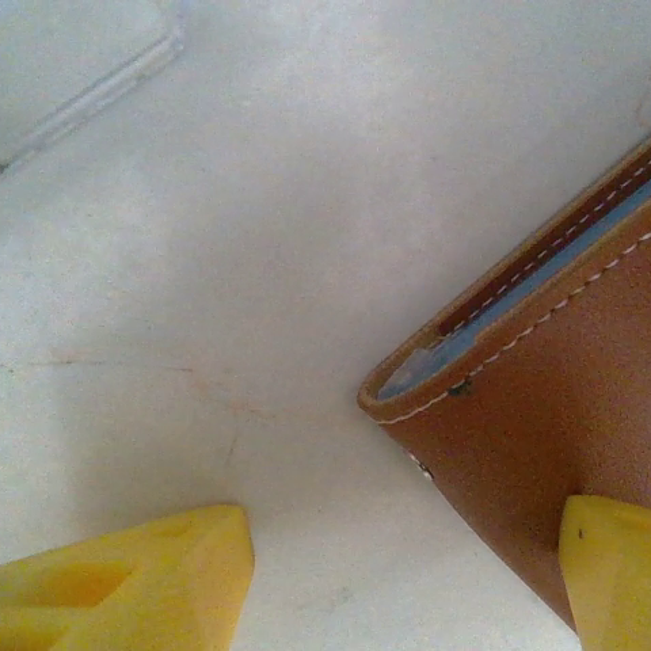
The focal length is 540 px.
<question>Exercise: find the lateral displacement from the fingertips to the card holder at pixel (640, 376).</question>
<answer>3.7 centimetres right.</answer>
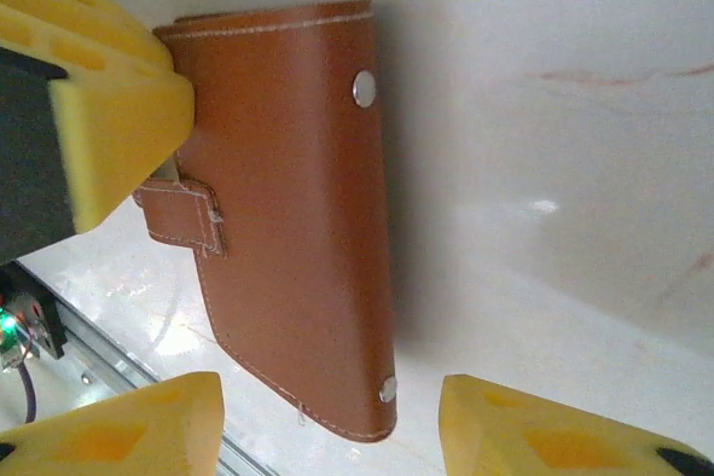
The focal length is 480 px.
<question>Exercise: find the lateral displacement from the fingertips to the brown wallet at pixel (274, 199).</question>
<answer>1.3 centimetres left.</answer>
